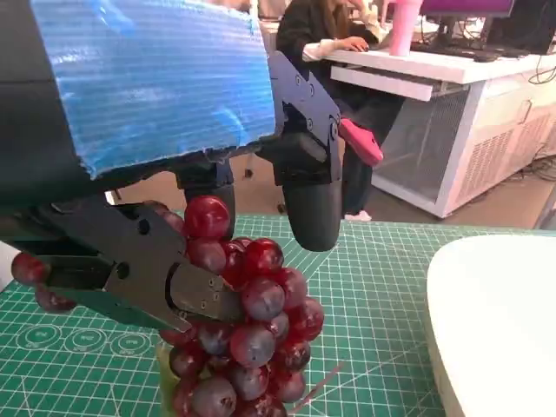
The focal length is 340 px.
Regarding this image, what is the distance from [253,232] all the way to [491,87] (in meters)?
1.659

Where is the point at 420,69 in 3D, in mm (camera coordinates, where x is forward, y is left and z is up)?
(1401, -593, 587)

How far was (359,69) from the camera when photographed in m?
1.553

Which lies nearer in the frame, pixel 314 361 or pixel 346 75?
pixel 314 361

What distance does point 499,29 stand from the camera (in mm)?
1814

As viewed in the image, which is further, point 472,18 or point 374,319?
point 472,18

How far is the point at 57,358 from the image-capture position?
23.9cm

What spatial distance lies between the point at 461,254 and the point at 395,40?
4.746ft

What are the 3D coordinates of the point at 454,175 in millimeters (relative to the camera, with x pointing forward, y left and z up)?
(1741, -914, 179)

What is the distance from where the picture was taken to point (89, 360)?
0.238 meters

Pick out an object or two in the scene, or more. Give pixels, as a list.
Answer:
- grapes (247, 329)

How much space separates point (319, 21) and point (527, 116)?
1375 millimetres

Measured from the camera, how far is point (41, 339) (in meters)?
0.251

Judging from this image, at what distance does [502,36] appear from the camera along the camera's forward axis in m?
1.820

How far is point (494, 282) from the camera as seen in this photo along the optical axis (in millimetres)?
266

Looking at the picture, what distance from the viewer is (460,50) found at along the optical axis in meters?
1.642

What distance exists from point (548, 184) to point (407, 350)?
8.709 ft

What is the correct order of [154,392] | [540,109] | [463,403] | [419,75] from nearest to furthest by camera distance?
[463,403] < [154,392] < [419,75] < [540,109]
